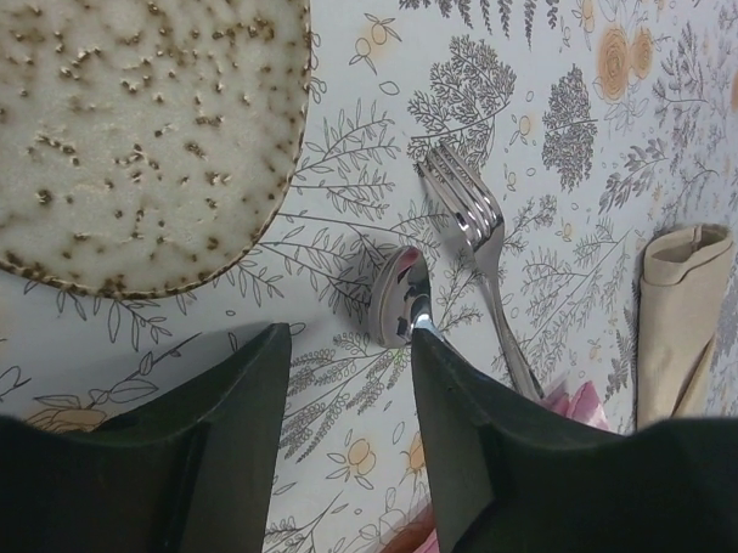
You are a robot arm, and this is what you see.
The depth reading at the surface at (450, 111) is 19 centimetres.
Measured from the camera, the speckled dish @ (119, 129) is 11 centimetres away.
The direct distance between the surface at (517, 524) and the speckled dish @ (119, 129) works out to 11 centimetres.
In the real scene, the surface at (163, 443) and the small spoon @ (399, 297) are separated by 11 centimetres, point to point.
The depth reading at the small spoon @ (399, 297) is 17 centimetres.
